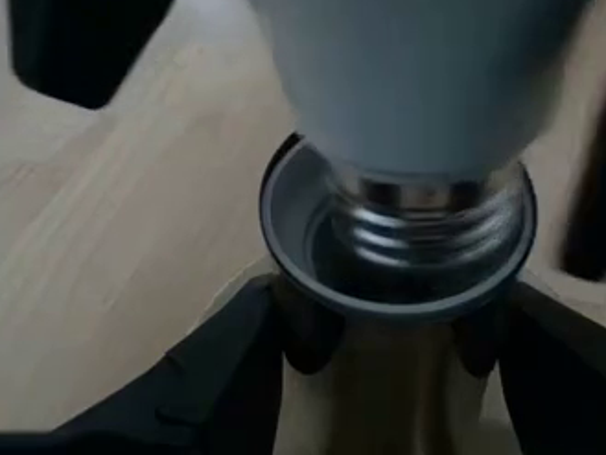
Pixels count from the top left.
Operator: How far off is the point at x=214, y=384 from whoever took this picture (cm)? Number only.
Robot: 6.8
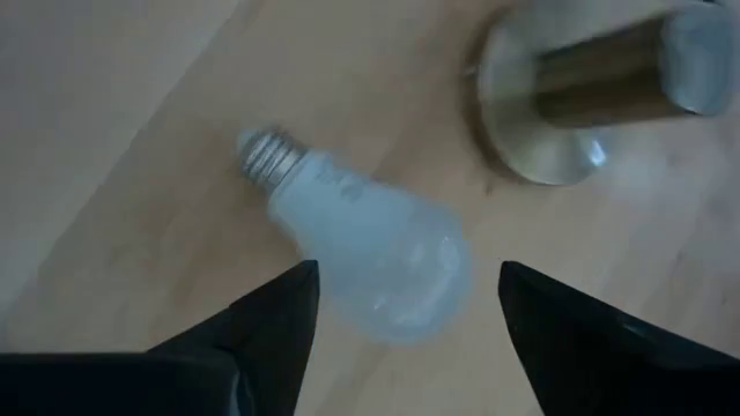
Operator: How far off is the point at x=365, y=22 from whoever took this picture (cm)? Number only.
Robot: 16.5
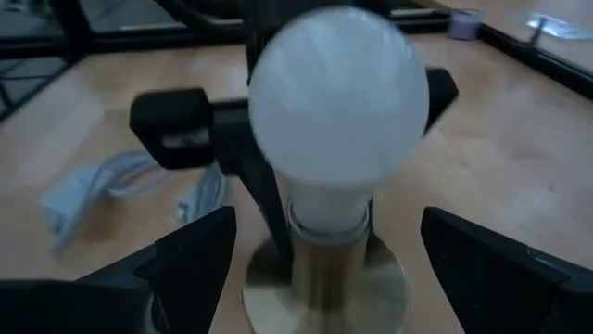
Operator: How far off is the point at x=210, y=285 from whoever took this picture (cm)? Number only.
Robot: 8.6
